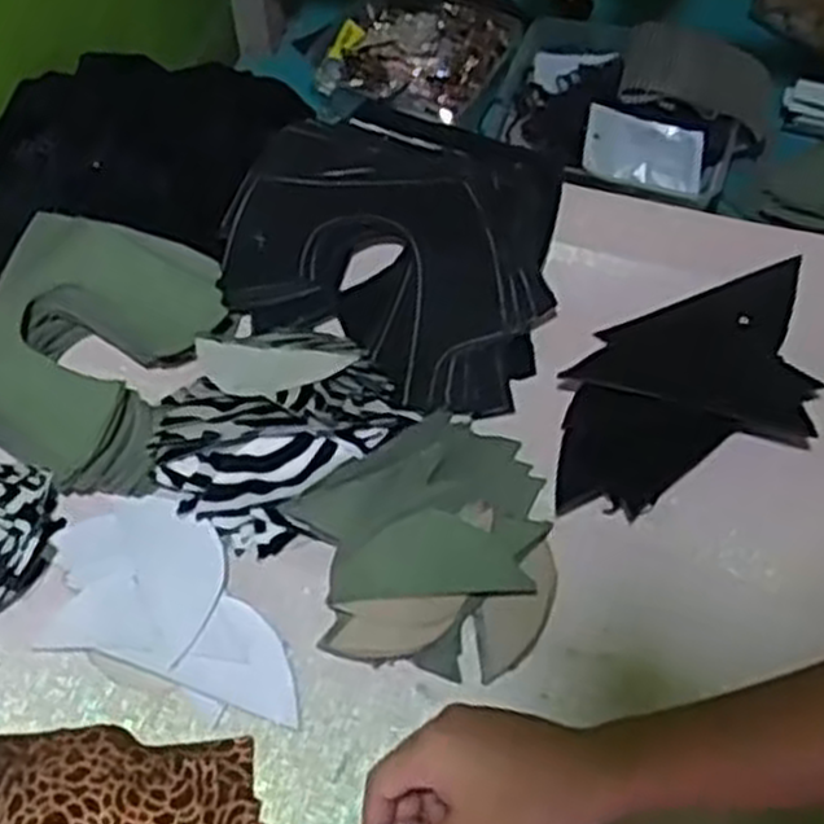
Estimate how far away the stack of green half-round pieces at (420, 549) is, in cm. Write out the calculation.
Edge pixels: (290, 520), (548, 520)
Actual size ≈ 14.4 cm
Size in the image = 548 − 290 = 258 px
Focal length ≈ 1030 px
Distance = focal length × actual size ÷ size in the image = 1030 × 14.4 ÷ 258 = 57.5 cm
